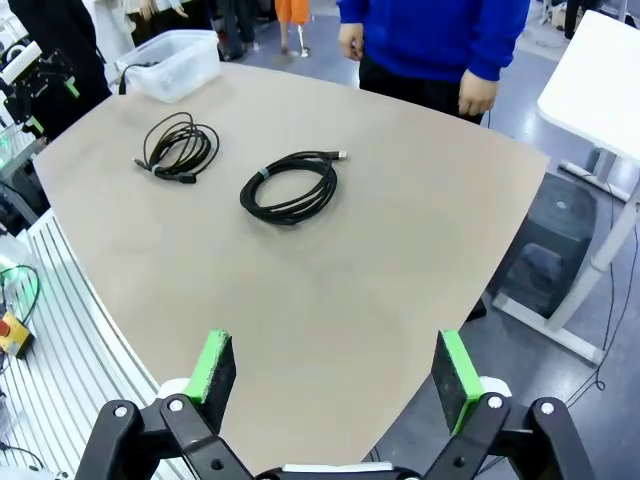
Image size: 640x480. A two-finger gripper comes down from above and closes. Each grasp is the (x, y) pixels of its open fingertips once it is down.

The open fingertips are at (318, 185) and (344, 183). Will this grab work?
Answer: Yes

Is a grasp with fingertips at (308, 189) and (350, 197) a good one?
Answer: Yes

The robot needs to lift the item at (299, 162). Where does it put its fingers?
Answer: [[317, 177], [339, 170]]

